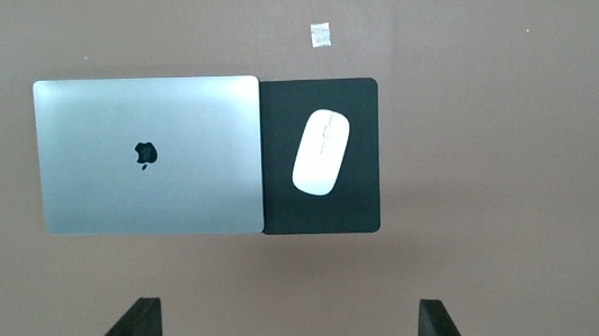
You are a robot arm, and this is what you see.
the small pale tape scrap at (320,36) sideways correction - 0.5 inches right
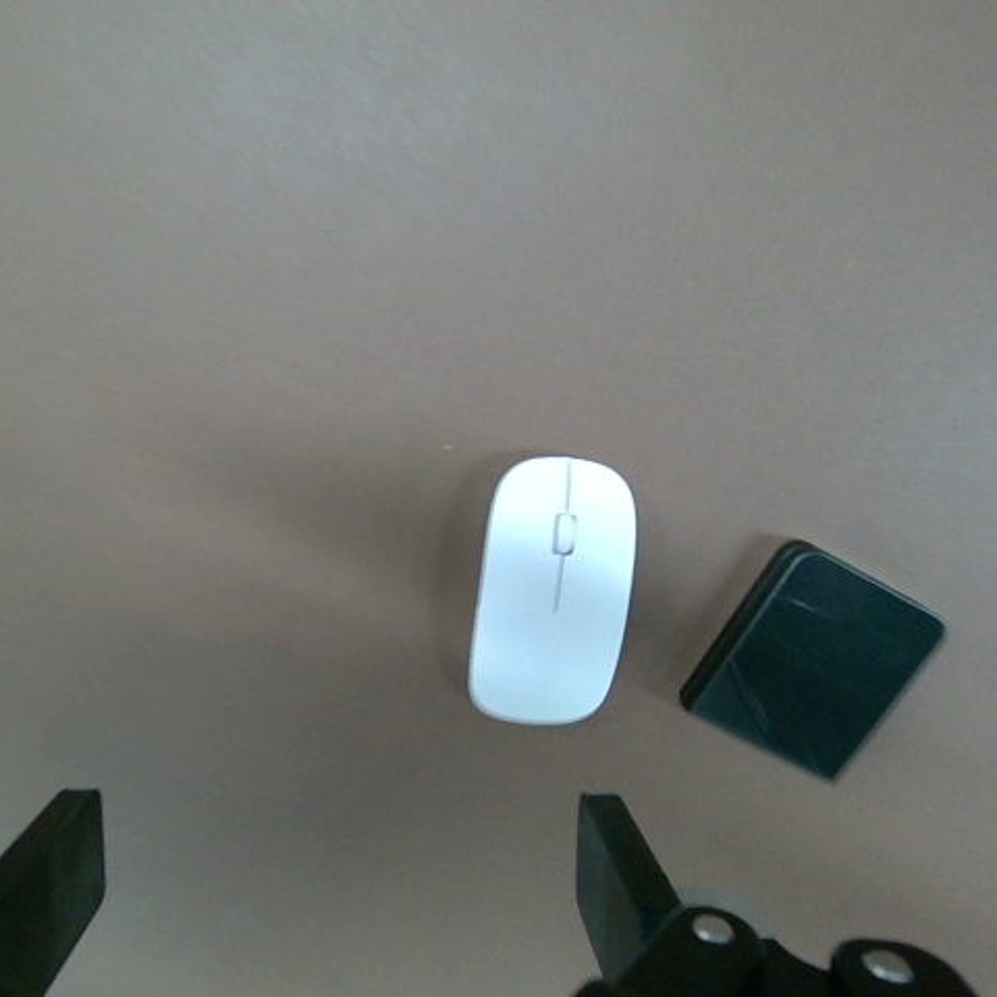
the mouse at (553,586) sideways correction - 2.7 inches right
